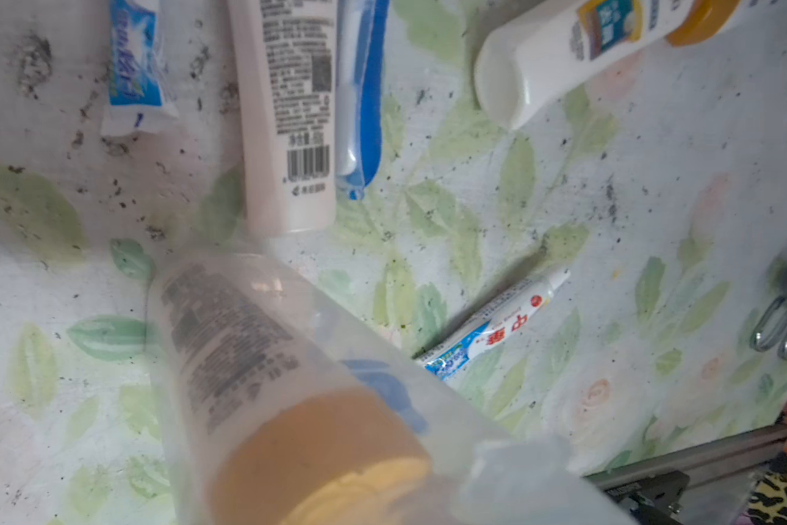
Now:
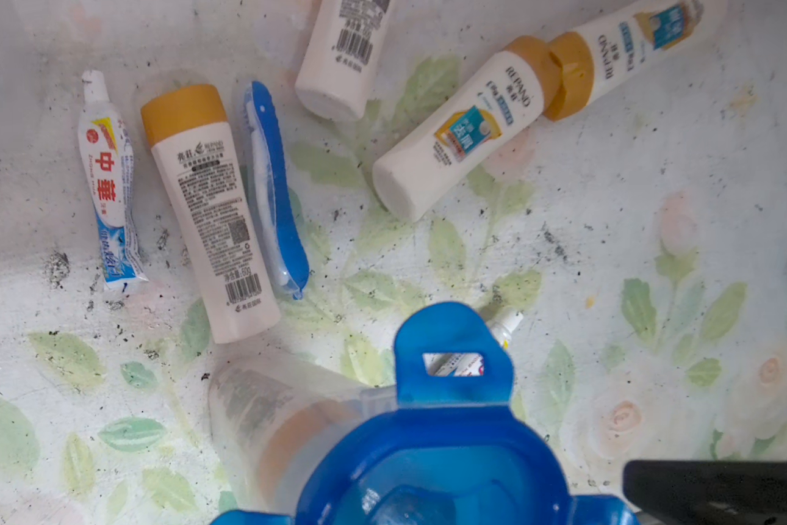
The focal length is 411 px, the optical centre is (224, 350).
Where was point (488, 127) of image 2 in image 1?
[632, 23]
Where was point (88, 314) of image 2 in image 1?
[73, 153]
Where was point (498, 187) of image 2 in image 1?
[588, 115]
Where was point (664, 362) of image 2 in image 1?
[644, 347]
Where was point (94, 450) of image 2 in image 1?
[58, 352]
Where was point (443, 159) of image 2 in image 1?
[577, 50]
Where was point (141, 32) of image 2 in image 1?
out of view
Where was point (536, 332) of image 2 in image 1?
[562, 295]
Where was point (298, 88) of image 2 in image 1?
out of view
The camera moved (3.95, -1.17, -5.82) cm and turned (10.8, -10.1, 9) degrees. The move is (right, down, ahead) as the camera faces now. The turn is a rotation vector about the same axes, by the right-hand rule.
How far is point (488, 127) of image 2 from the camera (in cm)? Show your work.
In image 1: (632, 23)
Lens distortion: small, but non-square pixels can throw off triangulation
Depth ≈ 22.7 cm
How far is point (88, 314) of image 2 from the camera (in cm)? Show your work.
In image 1: (73, 153)
Lens distortion: small, but non-square pixels can throw off triangulation
Depth ≈ 22.3 cm
